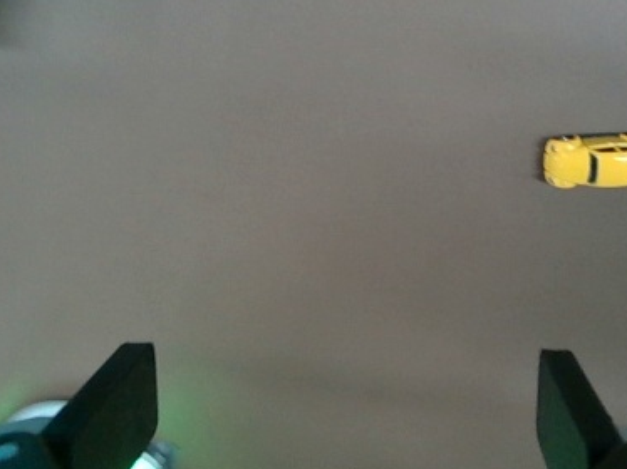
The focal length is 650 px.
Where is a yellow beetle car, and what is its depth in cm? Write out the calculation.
Position in the image: (594, 158)
Endpoints: (600, 132), (601, 186)
Apparent size = √((601 − 600)² + (186 − 132)²) = 54 px
Real size ≈ 5.1 cm
Distance from the camera = focal length × real size ÷ apparent size = 650 × 5.1 ÷ 54 = 61.4 cm
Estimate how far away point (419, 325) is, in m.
0.670
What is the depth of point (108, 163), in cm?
59.9
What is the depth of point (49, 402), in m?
0.678
